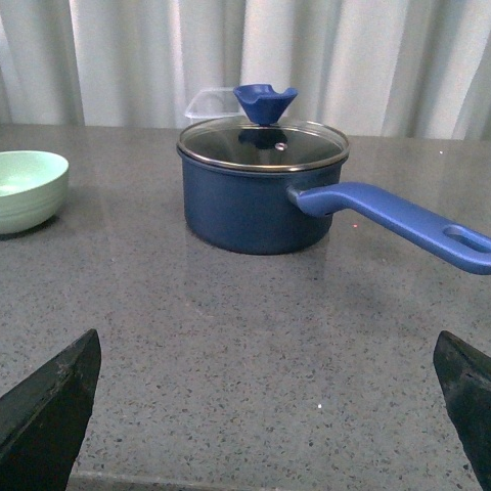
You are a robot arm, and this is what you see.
Of the long blue handle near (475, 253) and the green bowl near (19, 199), the object closer to the gripper's fingertips is the long blue handle.
As the camera sees it, getting the long blue handle near (475, 253) to the dark navy saucepan near (263, 193) takes a move of 100mm left, 51mm up and 141mm forward.
